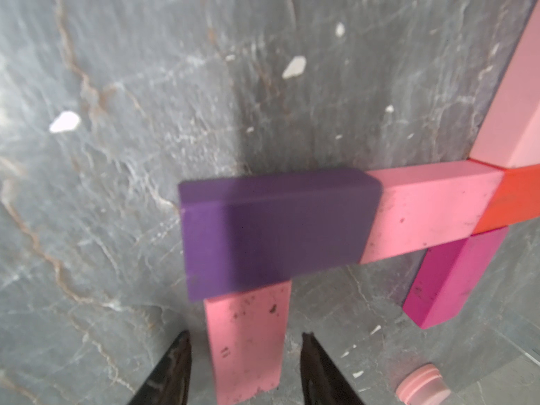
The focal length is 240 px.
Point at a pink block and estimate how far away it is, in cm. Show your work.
Location: (247, 346)
Edges: (210, 351), (284, 340)
Apparent size = sqrt((284 - 210)^2 + (351 - 340)^2) = 75 px
Real size: about 2.8 cm
Distance = focal length * real size / apparent size = 240 * 2.8 / 75 = 9.0 cm
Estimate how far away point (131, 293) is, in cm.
7.7
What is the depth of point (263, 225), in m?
0.063
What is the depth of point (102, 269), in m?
0.070
